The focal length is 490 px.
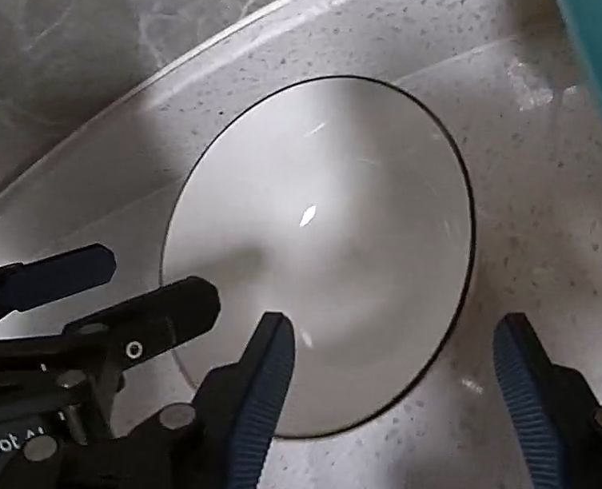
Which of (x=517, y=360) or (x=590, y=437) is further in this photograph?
(x=517, y=360)

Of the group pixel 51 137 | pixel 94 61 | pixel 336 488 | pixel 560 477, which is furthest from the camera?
pixel 51 137

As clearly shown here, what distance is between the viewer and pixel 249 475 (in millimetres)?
80

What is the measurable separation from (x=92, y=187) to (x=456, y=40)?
0.228m

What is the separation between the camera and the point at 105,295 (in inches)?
11.17

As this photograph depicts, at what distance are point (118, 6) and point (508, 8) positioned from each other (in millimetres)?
172

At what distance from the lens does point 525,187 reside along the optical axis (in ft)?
0.517

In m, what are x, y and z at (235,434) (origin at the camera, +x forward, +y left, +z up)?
(0.079, 0.012, -0.032)

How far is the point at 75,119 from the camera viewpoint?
253mm

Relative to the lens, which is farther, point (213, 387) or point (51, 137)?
point (51, 137)

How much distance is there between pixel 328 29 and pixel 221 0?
1.96 inches

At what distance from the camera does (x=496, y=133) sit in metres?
0.169

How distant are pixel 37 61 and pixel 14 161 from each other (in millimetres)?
95

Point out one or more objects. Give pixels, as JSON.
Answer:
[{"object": "bowl", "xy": [324, 251]}]

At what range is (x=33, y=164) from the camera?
0.918 feet

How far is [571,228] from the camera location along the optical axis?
0.475 ft

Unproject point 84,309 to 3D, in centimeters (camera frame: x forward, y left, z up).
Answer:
(29.5, 14.2, -4.4)

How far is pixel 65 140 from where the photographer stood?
0.260 meters
